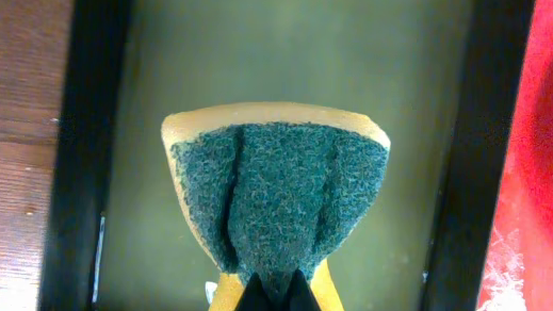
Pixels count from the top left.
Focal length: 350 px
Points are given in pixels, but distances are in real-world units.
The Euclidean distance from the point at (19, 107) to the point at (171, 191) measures 93 mm.
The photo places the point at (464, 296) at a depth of 154 mm.
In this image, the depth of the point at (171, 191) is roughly 185 mm.
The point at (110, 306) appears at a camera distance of 186 mm.
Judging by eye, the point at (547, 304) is 186 mm from the camera.
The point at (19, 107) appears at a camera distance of 186 mm.
